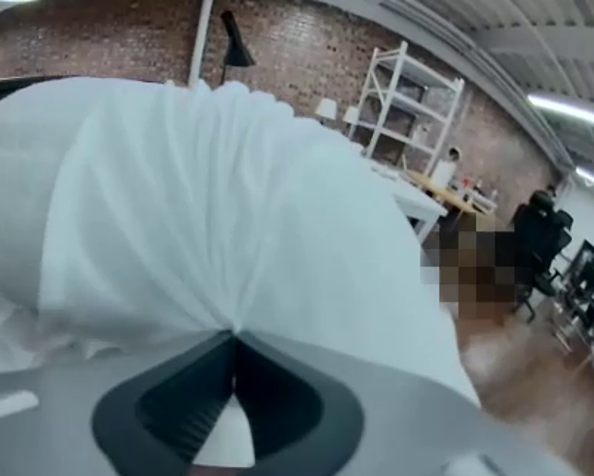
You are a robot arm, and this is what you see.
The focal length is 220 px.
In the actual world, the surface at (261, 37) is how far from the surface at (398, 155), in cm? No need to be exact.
approx. 247 cm
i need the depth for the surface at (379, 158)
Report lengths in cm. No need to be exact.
approx. 320 cm
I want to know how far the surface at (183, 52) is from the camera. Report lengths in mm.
approx. 1954 mm
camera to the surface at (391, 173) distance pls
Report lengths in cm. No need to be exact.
approx. 120 cm
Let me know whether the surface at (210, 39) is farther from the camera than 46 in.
yep
